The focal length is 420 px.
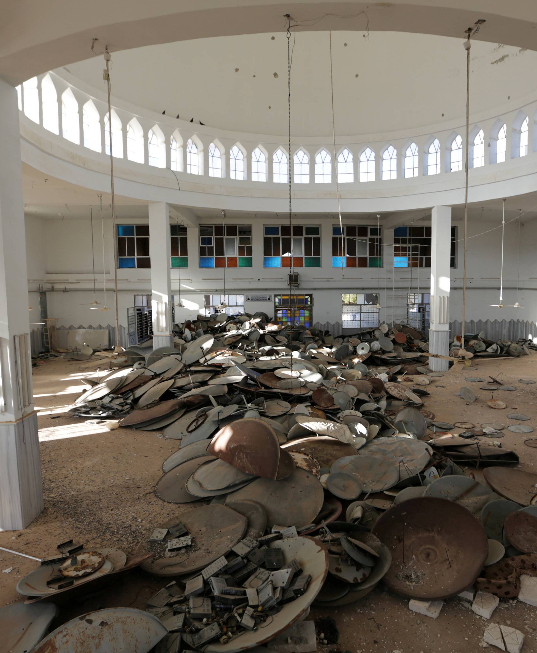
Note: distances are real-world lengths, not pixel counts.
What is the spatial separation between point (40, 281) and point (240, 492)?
1806 centimetres

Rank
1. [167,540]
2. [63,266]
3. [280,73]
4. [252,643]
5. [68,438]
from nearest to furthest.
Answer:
1. [252,643]
2. [167,540]
3. [68,438]
4. [280,73]
5. [63,266]

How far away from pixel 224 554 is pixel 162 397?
19.1 feet

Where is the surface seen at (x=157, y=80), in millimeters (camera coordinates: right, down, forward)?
(-3595, -7940, 13445)

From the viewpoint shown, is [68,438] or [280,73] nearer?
[68,438]

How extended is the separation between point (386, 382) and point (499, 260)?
46.8ft

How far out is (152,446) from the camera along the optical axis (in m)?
7.67

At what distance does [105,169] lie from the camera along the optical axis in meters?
12.3

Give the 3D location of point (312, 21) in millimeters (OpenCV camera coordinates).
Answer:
(456, -3134, 4289)

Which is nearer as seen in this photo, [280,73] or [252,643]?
[252,643]

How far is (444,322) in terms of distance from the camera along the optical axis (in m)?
15.3

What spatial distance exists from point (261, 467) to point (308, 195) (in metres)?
13.2

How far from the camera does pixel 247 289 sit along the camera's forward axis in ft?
67.2

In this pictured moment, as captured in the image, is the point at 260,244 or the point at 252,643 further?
the point at 260,244

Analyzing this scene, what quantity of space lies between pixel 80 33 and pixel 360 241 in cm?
1815

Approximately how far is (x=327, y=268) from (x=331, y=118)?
7.08 metres

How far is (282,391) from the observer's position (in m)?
8.71

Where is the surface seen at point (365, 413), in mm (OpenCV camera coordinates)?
(1891, 1682, 8086)

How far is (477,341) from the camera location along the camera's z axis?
18141 mm

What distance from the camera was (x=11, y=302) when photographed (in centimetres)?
489

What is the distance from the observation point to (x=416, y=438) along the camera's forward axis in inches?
296

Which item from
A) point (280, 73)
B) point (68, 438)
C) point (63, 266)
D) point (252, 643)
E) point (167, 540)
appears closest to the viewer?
point (252, 643)

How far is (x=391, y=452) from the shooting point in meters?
6.28
